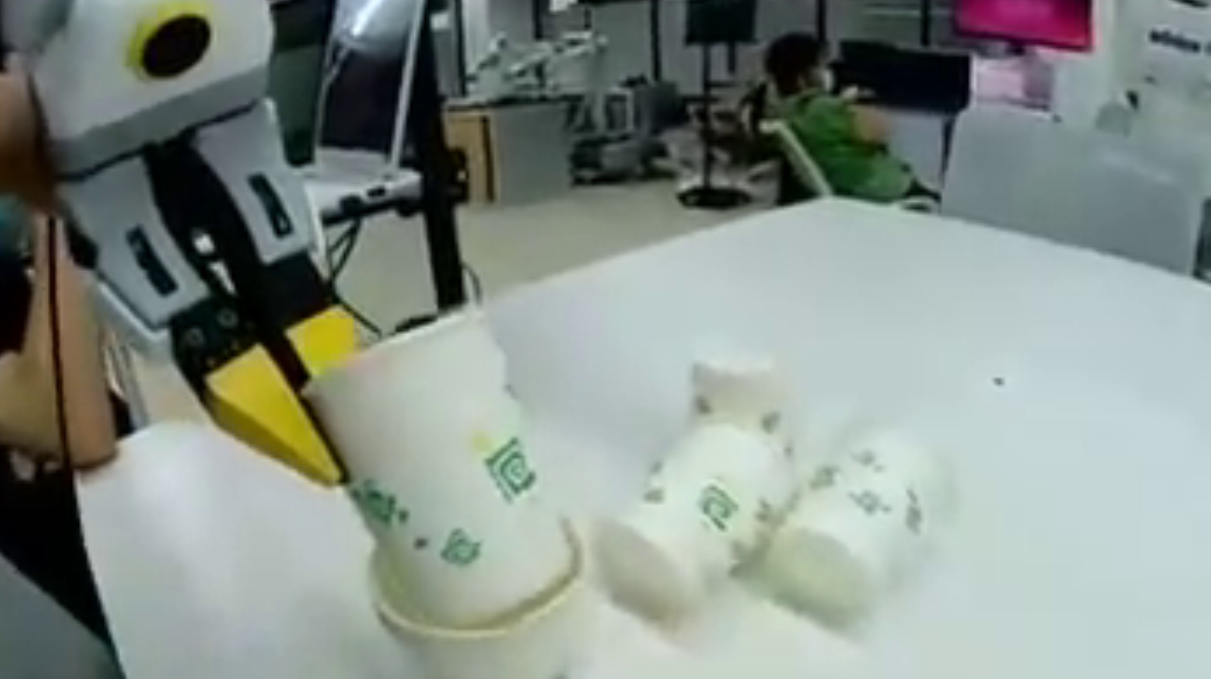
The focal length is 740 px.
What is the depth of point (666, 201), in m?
4.714
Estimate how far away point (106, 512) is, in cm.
42.9
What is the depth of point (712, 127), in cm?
454.7
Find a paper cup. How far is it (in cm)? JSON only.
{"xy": [418, 414], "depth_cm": 20.0}
